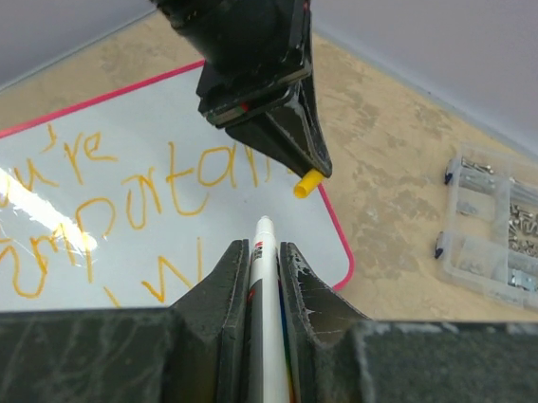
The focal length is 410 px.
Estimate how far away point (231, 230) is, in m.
0.42
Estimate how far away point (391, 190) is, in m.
0.56
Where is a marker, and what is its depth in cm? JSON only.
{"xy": [269, 378], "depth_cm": 7.8}
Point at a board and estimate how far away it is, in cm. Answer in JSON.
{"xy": [84, 210], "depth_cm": 37.5}
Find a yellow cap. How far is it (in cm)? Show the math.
Pixel: (313, 177)
Opposite edges: (295, 196), (319, 172)
Size in the image = √((319 − 295)² + (196 − 172)²) = 34 px
Physical size ≈ 2.4 cm
Distance = focal length × physical size / size in the image = 410 × 2.4 / 34 = 28.9 cm
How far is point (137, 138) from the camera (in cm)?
39.4
